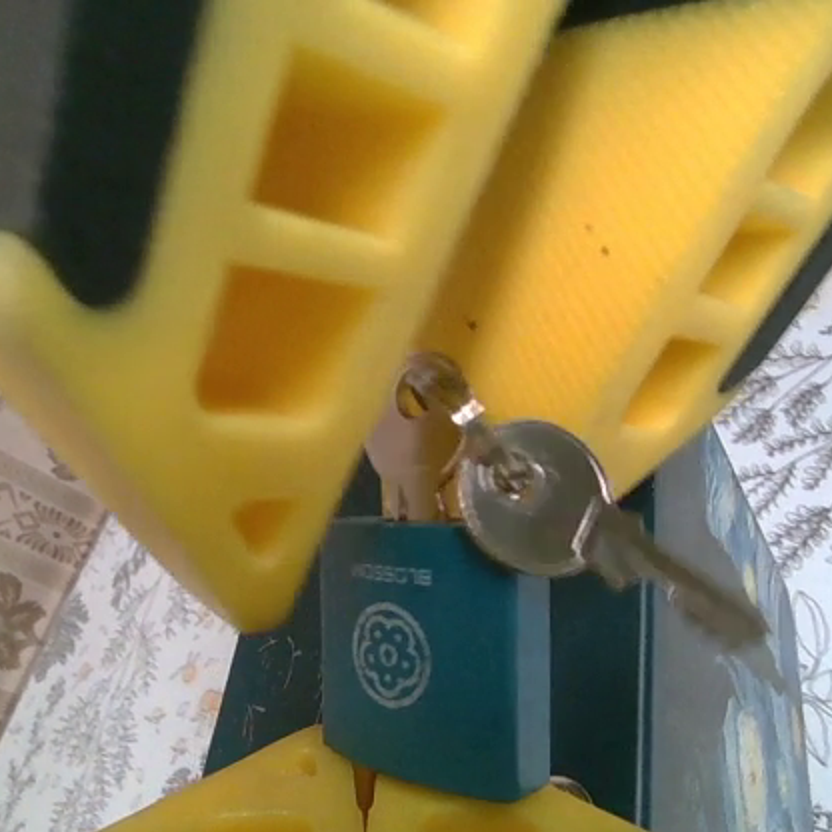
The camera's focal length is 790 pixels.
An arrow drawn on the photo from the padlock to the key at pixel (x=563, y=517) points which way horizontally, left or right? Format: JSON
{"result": "right"}
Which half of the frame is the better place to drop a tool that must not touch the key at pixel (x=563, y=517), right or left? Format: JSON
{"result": "left"}
